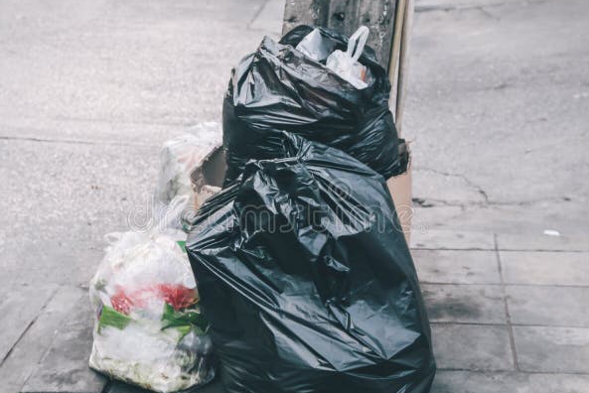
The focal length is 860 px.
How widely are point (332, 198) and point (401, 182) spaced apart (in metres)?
0.74

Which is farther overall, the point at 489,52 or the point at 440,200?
the point at 489,52

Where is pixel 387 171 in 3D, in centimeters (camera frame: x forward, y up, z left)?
(323, 9, -35)

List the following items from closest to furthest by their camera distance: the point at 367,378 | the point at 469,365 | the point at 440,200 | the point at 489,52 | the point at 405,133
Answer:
the point at 367,378 → the point at 469,365 → the point at 440,200 → the point at 405,133 → the point at 489,52

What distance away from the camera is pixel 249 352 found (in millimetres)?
2749

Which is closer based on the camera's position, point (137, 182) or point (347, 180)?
point (347, 180)

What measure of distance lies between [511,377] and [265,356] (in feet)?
3.03

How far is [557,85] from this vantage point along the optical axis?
20.9 feet

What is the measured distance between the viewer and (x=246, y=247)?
270 centimetres

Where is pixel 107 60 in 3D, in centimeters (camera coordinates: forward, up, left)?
(736, 117, 160)

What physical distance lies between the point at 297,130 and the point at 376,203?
407mm

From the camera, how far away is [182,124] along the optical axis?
19.5ft

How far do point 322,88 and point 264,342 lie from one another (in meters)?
0.89

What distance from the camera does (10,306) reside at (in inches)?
154

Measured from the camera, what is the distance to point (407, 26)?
352 centimetres

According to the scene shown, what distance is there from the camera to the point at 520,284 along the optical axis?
3692 millimetres

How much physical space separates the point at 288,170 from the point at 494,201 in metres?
2.37

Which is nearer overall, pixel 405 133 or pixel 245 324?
pixel 245 324

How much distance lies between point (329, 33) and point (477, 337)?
1293 mm

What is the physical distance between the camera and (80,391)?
307 cm

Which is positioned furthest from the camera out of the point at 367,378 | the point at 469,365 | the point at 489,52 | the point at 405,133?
the point at 489,52

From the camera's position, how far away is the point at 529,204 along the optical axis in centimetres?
473

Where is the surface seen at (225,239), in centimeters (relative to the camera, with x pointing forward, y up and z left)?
(276, -14, 22)
